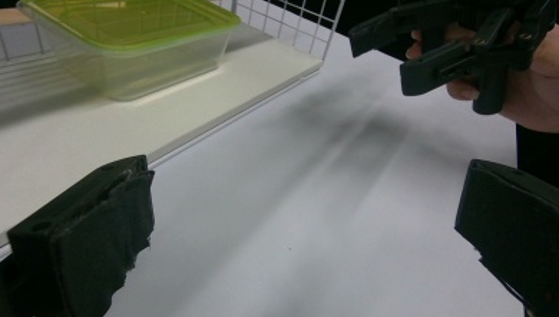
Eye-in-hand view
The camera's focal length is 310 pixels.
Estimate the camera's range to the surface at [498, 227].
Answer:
approximately 0.078 m
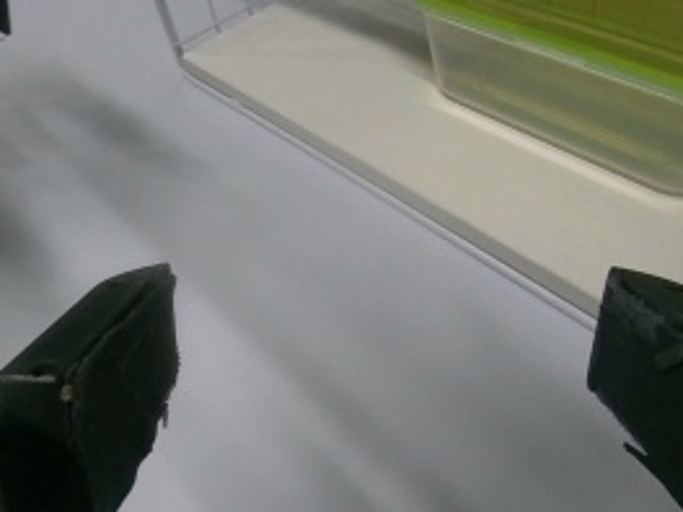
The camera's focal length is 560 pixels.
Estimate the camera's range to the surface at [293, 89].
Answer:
approximately 0.283 m
